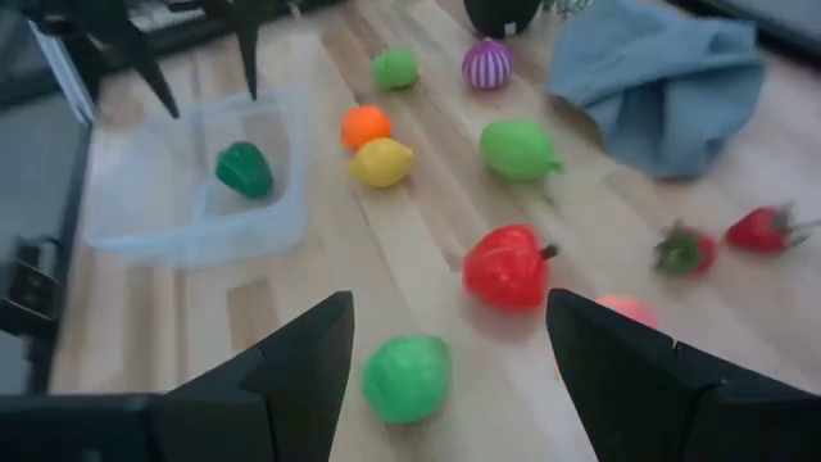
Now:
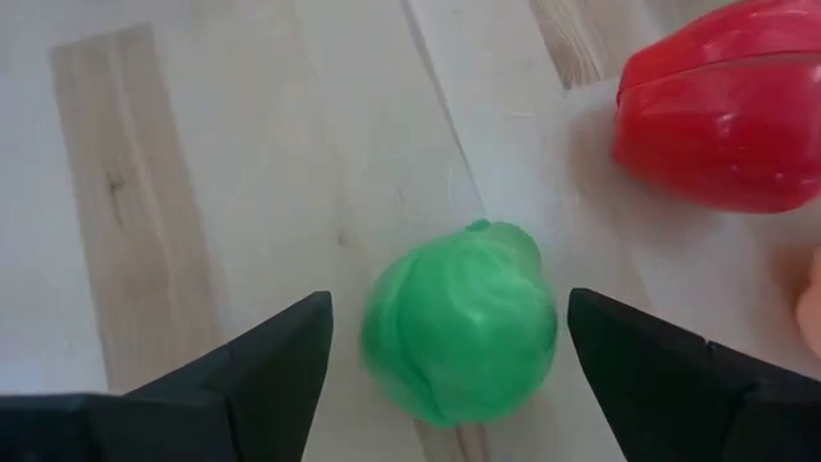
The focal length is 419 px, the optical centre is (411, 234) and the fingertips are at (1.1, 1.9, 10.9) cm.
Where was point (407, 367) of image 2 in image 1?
[378, 390]
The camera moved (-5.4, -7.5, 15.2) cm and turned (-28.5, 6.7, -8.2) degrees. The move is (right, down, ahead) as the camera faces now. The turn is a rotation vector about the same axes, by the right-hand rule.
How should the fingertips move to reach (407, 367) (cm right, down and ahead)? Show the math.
Same point in image 1: (378, 390)
Lens distortion: small
Without the rotation = (378, 390) rotated by (28.5, -6.7, 8.2) degrees = (324, 166)
Disparity in y = 166 − 367 = -201 px
Pixels from centre = 166 − 234 = -68 px
Depth = (focal length × move down − pixels from centre × move ahead) ÷ disparity = (419 × (-7.5) − (-68) × 15.2) ÷ (-201) = (-3142.5 − (-1033.6)) ÷ (-201) = -2108.9 ÷ (-201) = 10.5 cm
Right of the camera = (x − centre x) × depth ÷ focal length = (407 − 411) × 10.5 ÷ 419 = -0.1 cm
Down from the camera = (y − centre y) × depth ÷ focal length = (367 − 234) × 10.5 ÷ 419 = 3.3 cm
Offset = (right, down, depth) − fingertips = (-0.1, 3.3, 10.5) − (1.1, 1.9, 10.9) = (-1.2, 1.4, -0.4) cm
Between the fingers? maybe
